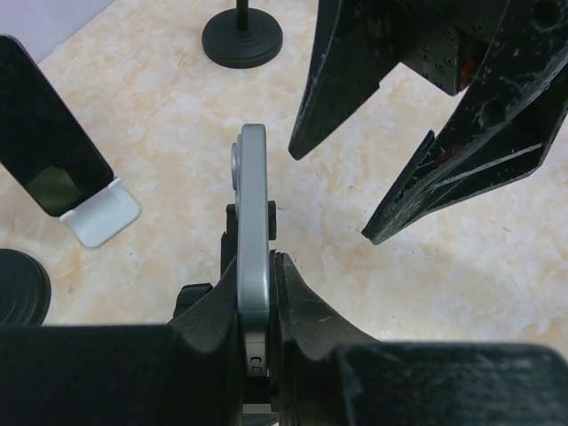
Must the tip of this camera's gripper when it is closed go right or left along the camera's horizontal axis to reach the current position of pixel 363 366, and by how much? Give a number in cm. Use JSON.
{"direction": "right", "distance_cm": 1.6}

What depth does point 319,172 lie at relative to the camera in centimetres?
43.6

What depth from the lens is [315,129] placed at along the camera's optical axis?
0.21 metres

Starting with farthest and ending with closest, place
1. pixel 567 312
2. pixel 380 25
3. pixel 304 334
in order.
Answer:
pixel 567 312 > pixel 380 25 > pixel 304 334

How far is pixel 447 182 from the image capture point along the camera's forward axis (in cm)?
16.6

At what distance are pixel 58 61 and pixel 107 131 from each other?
0.16m

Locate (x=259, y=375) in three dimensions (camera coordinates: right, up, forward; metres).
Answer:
(-0.007, -0.048, 0.113)

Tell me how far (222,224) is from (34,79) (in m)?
0.21

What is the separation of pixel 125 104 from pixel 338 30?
0.38 m

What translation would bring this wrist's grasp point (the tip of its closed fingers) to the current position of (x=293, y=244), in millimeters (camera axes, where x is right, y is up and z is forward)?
(17, -13, 243)

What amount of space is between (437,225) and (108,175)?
0.34m

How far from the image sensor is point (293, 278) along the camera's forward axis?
0.380 feet

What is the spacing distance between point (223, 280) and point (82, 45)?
55.8cm

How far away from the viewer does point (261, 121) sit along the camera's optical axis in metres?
0.47

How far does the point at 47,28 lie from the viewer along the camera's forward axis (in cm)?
50.1

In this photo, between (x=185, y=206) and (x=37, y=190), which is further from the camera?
(x=185, y=206)

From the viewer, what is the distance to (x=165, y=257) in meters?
0.38

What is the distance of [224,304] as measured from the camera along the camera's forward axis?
92mm

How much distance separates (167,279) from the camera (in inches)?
14.53

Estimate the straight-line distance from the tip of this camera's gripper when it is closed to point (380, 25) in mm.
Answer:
127

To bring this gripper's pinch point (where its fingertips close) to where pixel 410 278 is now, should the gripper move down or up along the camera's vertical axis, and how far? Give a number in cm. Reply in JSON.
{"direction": "down", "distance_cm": 4.4}

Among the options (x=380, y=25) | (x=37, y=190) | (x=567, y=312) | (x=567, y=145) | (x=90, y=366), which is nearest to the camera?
(x=90, y=366)

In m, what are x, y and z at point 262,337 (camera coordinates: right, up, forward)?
(-0.006, -0.032, 0.097)

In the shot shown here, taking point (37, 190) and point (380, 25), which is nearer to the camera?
point (380, 25)

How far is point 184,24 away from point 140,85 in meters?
0.13

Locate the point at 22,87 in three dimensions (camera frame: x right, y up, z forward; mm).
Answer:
(-214, 103, 299)

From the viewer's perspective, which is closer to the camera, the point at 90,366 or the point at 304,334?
the point at 90,366
